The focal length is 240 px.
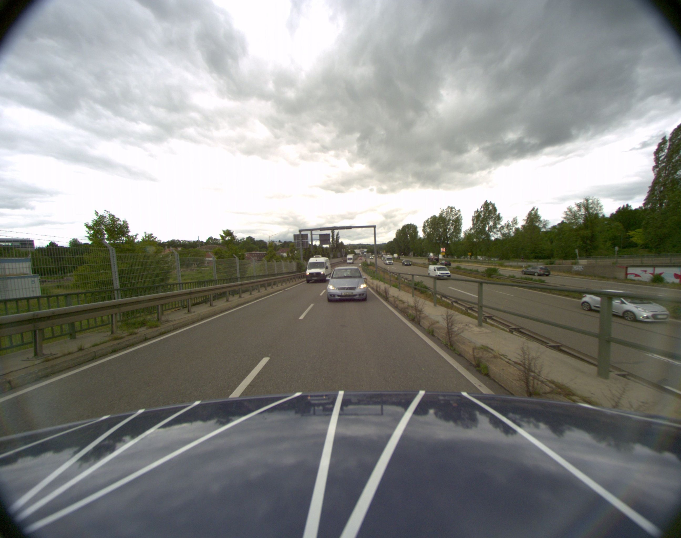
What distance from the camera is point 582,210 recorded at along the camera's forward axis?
47.7m

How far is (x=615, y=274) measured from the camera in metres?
30.2

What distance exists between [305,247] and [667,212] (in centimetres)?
5297

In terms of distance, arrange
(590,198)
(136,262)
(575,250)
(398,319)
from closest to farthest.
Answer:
(398,319), (136,262), (590,198), (575,250)

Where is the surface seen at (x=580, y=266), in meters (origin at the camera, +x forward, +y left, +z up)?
(34.77, -34.71, 0.72)

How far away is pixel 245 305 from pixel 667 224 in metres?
51.9

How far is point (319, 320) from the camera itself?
304 inches

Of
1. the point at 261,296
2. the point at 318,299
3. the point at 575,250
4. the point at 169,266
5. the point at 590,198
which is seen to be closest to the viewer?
the point at 169,266

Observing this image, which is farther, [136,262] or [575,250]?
[575,250]

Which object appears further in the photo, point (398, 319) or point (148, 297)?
point (148, 297)

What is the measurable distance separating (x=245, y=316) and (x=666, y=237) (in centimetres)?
5900

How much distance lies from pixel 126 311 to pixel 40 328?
1622 millimetres

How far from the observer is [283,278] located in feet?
66.3

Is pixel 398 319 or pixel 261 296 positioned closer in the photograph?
pixel 398 319

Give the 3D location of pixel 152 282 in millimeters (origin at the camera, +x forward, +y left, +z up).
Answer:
(8740, 6926, -395)

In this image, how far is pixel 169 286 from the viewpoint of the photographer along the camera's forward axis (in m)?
8.57

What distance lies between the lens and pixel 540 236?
6331 cm

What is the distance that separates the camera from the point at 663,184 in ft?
115

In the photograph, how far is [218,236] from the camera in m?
16.0

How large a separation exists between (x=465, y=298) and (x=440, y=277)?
16493 mm

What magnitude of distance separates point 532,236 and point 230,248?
72.3m

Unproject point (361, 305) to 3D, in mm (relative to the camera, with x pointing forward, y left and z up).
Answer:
(10288, -866, -1459)

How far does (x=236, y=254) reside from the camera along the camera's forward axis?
1654cm
